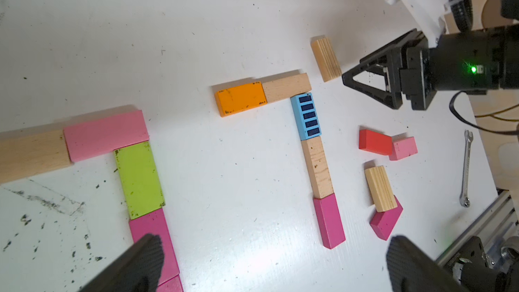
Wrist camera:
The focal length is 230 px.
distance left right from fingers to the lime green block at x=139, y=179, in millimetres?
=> Looks like 126 millimetres left.
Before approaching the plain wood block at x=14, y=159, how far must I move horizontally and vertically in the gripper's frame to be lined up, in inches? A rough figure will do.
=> Go 8 inches left and 1 inch down.
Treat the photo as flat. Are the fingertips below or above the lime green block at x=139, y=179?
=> The fingertips appear below the lime green block at x=139, y=179 in the photo.
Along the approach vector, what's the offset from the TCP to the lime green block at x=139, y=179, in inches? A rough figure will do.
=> 4 inches.
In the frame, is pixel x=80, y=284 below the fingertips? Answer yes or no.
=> Yes.
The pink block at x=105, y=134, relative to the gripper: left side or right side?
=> Looks like left.
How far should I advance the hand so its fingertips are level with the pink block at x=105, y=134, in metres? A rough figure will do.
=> About 0.12 metres.
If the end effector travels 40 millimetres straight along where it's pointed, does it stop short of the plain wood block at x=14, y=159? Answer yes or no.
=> Yes.
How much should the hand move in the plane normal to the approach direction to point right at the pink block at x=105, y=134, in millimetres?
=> Move 153 millimetres left and 21 millimetres down.
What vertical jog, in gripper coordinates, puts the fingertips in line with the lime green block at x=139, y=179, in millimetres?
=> The gripper should go 59 millimetres down.
